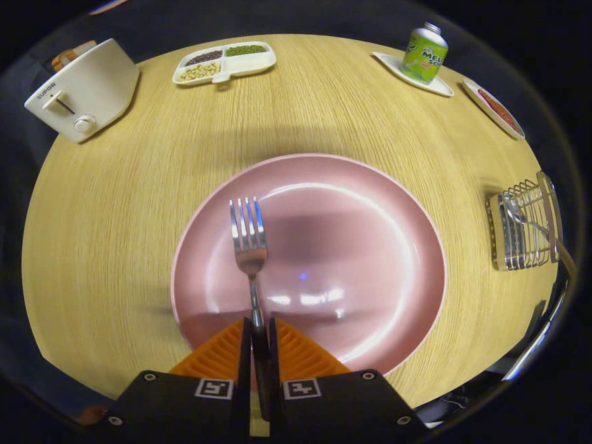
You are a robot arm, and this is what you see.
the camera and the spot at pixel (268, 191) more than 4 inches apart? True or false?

True

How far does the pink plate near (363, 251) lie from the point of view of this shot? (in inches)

The camera is 6.7 inches from the pink plate near (363, 251).

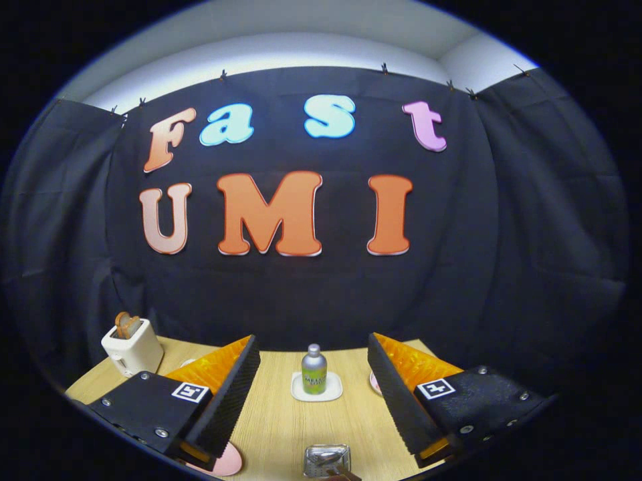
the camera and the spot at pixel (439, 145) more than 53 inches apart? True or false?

False

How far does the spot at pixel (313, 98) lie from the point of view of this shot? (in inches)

The camera is 26.3 inches from the spot at pixel (313, 98).

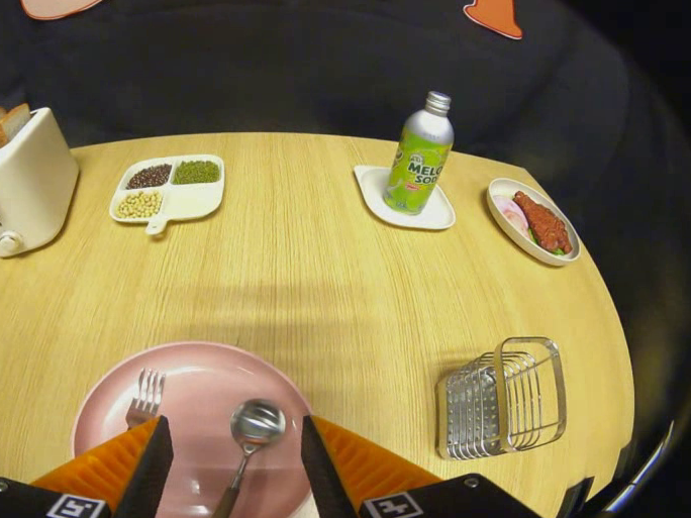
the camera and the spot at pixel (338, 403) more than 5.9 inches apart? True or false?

True

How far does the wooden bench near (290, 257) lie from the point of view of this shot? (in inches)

The camera is 14.9 inches from the wooden bench near (290, 257).

